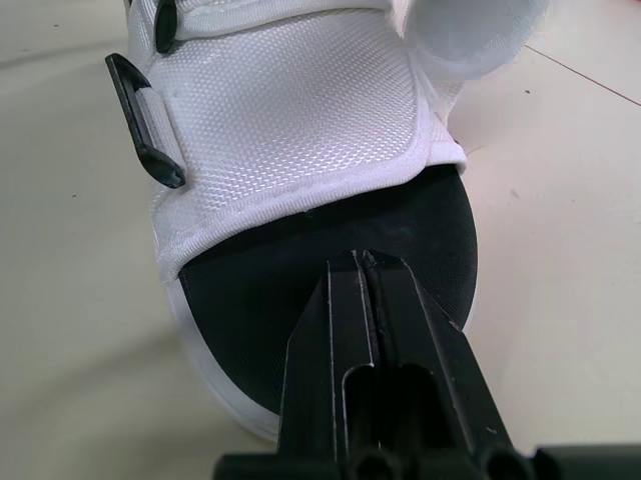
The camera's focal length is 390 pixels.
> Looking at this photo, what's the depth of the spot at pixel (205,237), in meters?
approx. 0.097 meters
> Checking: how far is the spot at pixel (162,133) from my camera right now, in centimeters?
approx. 10.1 centimeters
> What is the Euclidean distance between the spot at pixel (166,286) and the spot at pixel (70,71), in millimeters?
approx. 132 millimeters
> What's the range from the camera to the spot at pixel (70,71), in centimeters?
approx. 17.7 centimeters
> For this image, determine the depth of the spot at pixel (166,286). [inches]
approx. 4.3 inches
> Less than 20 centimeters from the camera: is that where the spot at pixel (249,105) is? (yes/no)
yes
